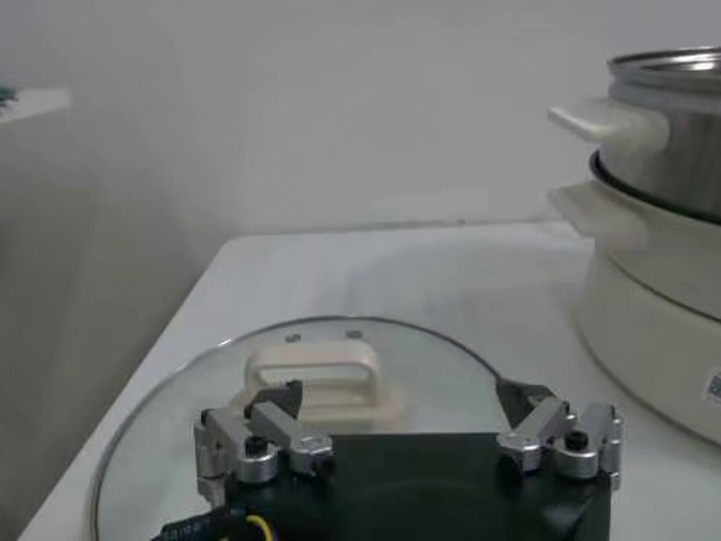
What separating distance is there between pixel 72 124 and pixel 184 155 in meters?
0.138

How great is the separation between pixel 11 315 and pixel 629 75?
842 mm

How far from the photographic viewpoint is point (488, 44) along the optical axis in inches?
21.83

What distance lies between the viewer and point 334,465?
148mm

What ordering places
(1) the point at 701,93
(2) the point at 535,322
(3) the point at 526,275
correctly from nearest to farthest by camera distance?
(1) the point at 701,93
(2) the point at 535,322
(3) the point at 526,275

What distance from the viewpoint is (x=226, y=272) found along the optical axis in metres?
0.567

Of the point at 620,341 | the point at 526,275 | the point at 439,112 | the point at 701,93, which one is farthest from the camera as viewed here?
the point at 439,112

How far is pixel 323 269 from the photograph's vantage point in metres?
0.559

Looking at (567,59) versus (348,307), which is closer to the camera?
(348,307)

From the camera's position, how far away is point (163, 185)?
642 mm

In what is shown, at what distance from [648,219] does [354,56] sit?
0.401m

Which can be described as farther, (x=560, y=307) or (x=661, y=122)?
(x=560, y=307)

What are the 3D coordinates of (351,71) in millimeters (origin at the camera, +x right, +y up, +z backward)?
(-10, 235, -573)

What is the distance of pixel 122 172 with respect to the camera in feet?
2.082

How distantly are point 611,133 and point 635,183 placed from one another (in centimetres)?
4.5

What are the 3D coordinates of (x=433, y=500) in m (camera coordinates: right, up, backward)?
(0.020, -0.062, -0.129)

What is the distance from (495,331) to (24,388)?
781 millimetres

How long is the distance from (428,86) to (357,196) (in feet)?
0.535

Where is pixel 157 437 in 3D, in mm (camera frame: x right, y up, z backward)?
(-140, -116, -337)

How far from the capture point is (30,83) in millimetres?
588

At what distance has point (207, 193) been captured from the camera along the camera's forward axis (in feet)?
2.121

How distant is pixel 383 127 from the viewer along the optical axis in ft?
1.974

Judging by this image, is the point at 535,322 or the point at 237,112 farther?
the point at 237,112
